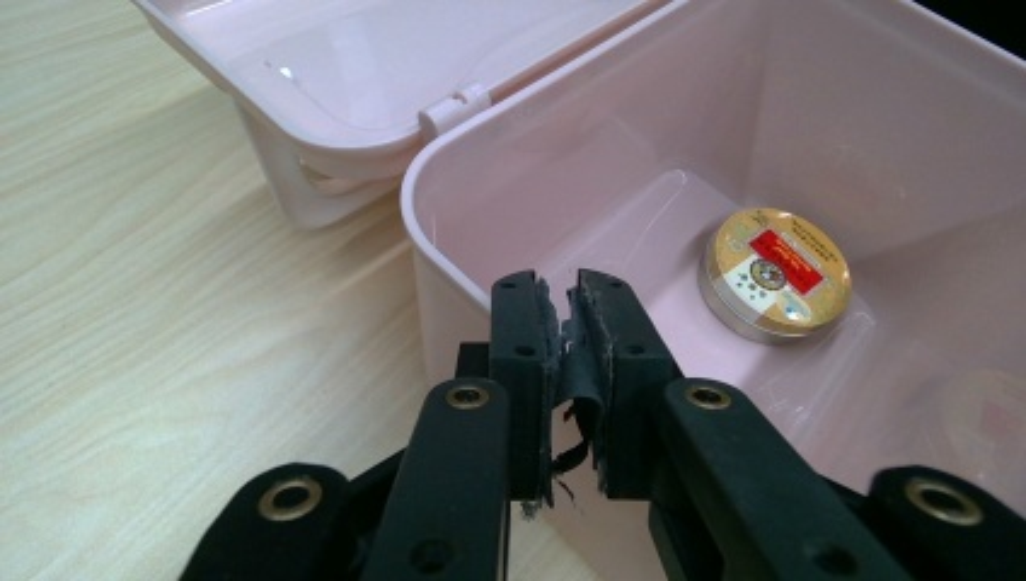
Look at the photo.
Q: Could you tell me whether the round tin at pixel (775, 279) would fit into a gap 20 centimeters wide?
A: yep
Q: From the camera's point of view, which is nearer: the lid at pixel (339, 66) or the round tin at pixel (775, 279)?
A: The lid, I think.
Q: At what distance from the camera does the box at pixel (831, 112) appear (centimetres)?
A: 24.0 centimeters, roughly.
